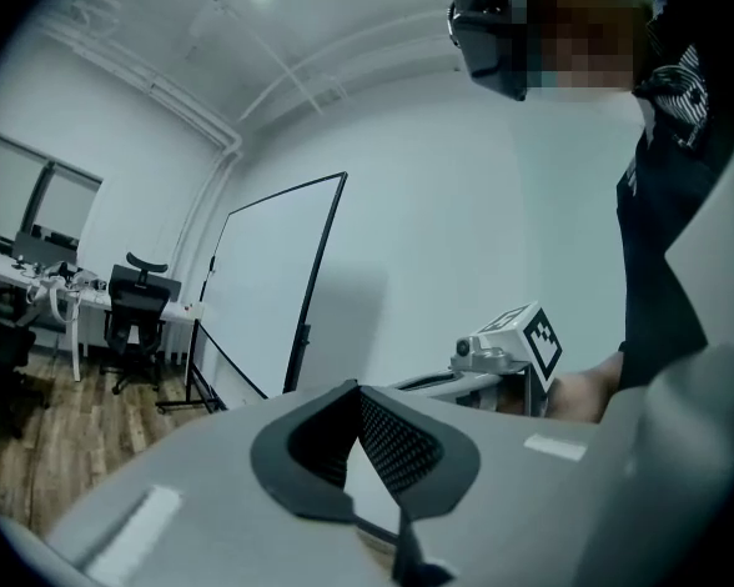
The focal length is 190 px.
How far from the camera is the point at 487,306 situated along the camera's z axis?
0.698 metres

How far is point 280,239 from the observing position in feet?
2.608

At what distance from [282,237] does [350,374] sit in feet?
2.398

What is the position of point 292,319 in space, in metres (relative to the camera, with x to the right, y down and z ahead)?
(-0.267, 0.093, 0.644)

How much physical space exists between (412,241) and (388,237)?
134 mm

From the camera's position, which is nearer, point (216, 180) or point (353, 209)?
point (353, 209)

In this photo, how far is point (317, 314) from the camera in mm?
1069

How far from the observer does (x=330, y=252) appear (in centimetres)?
113.6

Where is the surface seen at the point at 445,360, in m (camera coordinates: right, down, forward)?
(0.322, 0.275, 0.723)

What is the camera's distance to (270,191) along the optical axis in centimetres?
168.9

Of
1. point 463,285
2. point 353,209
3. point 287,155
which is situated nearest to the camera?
point 463,285

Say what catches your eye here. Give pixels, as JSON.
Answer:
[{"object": "black office chair", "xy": [136, 309]}]

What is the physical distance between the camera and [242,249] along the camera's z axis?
3.210 feet

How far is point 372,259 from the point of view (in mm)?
985

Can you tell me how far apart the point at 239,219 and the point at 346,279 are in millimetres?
927

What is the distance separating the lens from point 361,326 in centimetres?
92.6

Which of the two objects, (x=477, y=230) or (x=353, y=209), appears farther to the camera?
(x=353, y=209)

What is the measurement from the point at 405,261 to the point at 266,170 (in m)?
2.221
